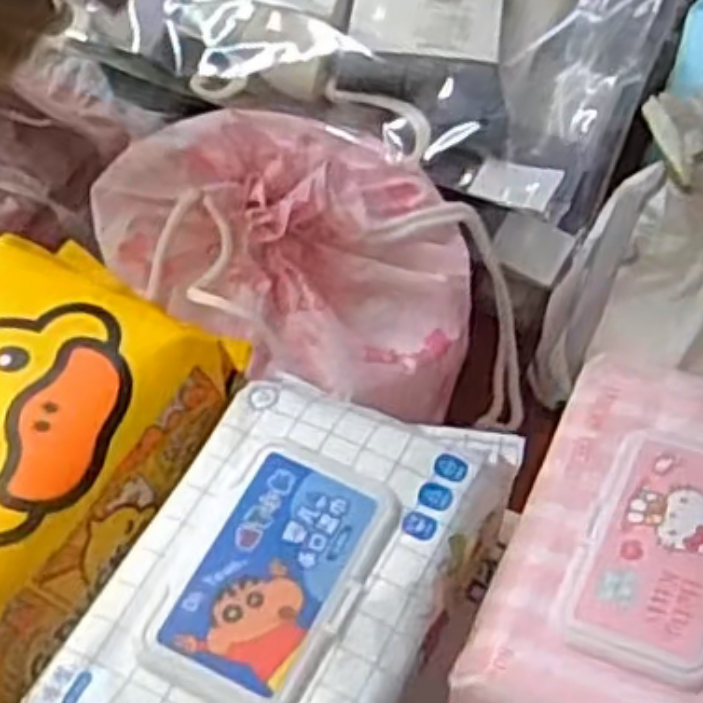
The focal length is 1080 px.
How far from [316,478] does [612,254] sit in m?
0.178

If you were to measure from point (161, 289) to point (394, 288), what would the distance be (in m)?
0.101

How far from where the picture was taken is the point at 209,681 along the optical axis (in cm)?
36.1

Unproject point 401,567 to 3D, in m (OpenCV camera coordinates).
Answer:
(0.018, 0.077, 0.382)

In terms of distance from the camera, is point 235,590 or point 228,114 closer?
point 235,590

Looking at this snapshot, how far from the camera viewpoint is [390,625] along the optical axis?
372 millimetres

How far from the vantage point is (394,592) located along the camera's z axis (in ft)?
1.235

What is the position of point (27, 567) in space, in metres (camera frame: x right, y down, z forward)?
(-0.112, 0.075, 0.382)

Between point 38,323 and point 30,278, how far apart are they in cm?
2.4

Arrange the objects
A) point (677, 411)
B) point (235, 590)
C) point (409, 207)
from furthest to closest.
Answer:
point (409, 207) > point (677, 411) > point (235, 590)

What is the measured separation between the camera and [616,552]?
38.4cm

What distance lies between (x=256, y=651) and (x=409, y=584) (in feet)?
0.189

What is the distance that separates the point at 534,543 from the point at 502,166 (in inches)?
8.07

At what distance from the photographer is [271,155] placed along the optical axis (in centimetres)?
47.6

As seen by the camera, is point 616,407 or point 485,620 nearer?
point 485,620

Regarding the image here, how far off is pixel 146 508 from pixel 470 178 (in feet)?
0.722

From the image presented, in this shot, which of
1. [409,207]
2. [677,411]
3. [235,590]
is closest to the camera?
[235,590]

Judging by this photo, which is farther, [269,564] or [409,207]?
[409,207]

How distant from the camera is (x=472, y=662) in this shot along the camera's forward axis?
37.9 cm

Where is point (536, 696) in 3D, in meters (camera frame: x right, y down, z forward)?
(0.064, 0.121, 0.368)

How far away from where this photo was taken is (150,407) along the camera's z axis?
41.3 centimetres

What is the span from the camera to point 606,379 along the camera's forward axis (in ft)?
1.425

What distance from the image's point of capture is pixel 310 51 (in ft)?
1.833
